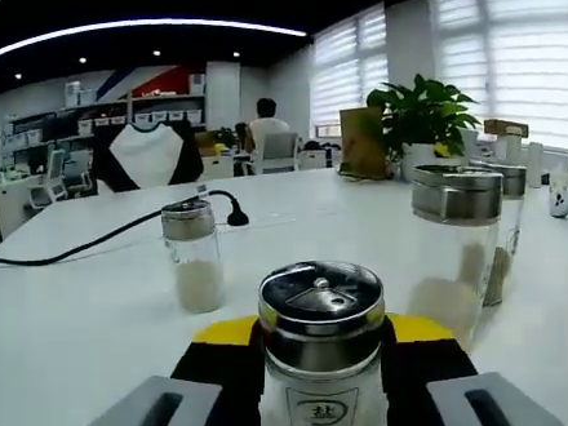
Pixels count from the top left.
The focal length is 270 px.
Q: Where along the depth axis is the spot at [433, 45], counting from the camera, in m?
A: The depth is 1.992 m.
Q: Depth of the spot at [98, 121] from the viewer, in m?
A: Around 3.782 m.
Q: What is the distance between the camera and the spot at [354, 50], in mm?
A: Close to 3051 mm.
